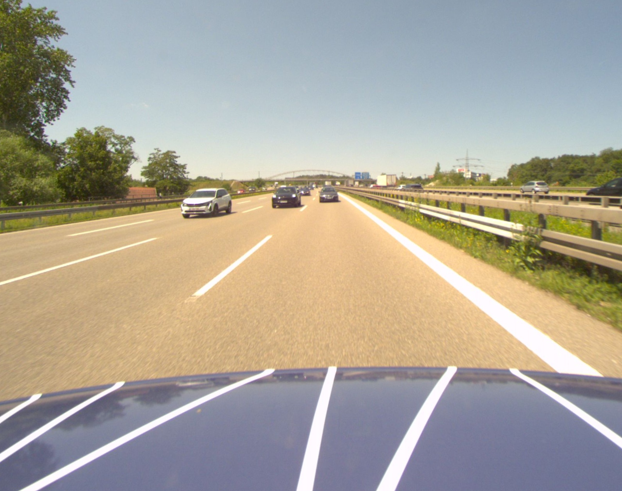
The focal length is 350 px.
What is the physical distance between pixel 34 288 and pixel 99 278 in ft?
3.19

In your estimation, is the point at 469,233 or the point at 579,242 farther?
the point at 469,233

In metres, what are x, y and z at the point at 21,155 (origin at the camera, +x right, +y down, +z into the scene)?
(-30.58, -9.71, 38.57)

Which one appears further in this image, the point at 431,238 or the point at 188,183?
the point at 188,183

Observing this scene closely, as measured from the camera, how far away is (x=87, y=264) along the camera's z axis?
8855 mm

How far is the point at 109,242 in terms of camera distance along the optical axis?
12452 millimetres

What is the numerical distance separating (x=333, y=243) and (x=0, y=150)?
43.5 m

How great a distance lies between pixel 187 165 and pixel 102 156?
21781mm

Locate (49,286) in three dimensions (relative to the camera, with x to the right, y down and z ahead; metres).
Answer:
(-4.74, 0.68, 6.97)

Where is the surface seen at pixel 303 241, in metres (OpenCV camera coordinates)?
(-0.18, -0.16, 10.93)

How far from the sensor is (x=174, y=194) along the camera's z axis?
6684 cm

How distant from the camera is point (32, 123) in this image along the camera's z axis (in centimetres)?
4586

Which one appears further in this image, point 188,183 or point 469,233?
point 188,183

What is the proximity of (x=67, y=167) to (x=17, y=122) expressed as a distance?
34.2 feet

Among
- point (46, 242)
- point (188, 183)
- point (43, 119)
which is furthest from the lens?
point (188, 183)

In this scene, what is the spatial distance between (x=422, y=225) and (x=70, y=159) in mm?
60892

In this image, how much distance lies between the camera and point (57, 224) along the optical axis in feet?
63.4

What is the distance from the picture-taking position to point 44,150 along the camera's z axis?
4881 centimetres

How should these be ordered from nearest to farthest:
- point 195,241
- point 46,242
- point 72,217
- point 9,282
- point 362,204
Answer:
point 9,282 → point 195,241 → point 46,242 → point 72,217 → point 362,204

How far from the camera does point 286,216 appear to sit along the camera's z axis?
64.8 ft

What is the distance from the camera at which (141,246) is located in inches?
443

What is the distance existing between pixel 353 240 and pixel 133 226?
11999 millimetres

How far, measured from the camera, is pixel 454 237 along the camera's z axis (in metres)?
9.49
